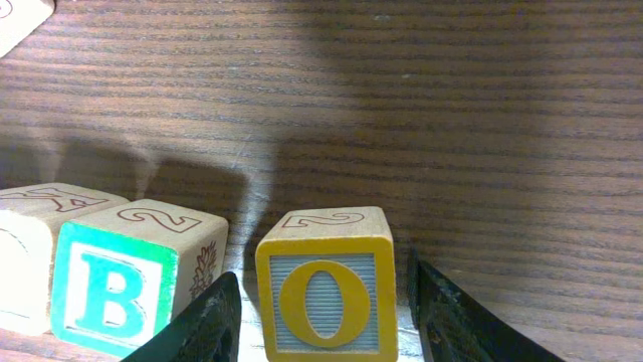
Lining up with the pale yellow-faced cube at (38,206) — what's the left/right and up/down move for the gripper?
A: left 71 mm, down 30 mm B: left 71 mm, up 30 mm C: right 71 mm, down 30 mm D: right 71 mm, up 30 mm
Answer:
B
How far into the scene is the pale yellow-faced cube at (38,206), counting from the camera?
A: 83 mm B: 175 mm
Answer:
A
